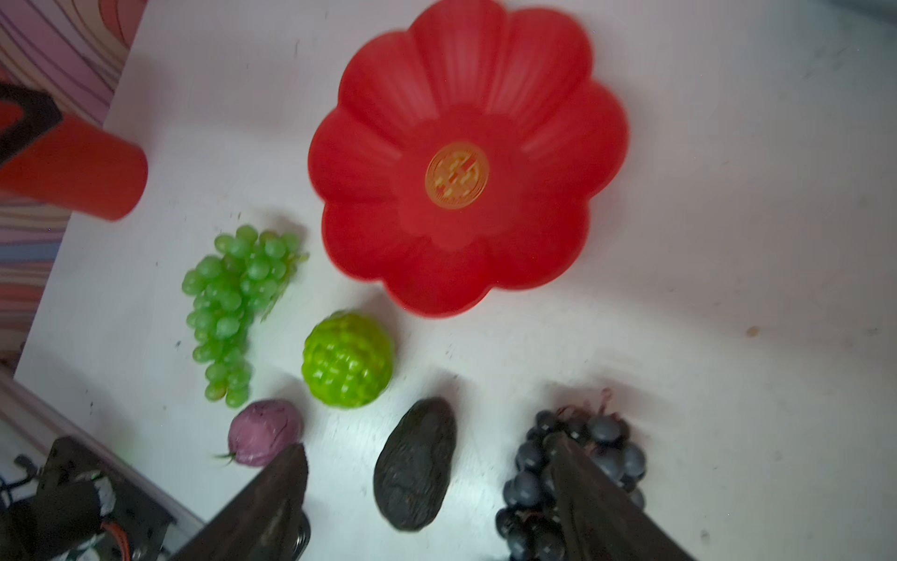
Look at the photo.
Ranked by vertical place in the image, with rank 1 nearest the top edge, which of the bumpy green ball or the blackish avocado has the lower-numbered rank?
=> The bumpy green ball
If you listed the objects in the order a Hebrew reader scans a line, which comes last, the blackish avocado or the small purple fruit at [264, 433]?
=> The small purple fruit
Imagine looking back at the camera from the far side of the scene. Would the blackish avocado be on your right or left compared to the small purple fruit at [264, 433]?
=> Left
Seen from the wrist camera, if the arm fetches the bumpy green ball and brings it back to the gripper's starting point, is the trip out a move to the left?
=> Yes
